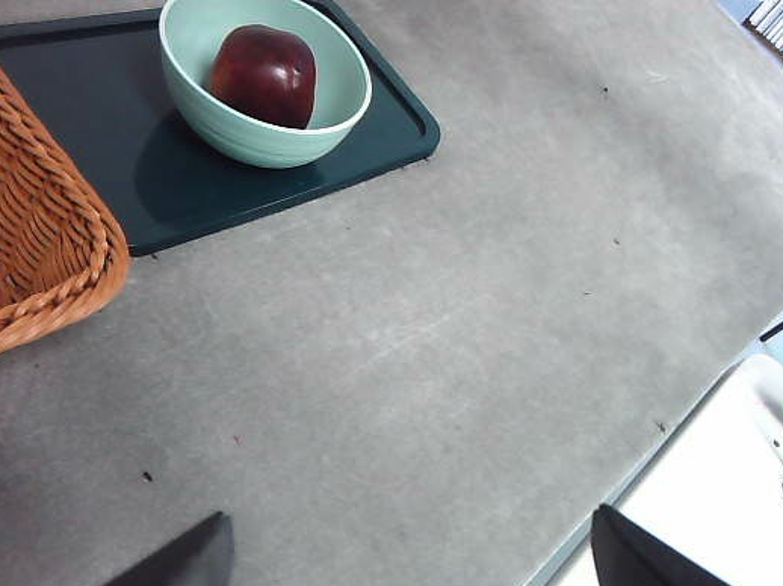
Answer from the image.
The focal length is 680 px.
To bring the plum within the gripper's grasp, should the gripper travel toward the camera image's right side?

no

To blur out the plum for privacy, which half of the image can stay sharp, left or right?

right

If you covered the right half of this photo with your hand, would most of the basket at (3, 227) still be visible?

yes

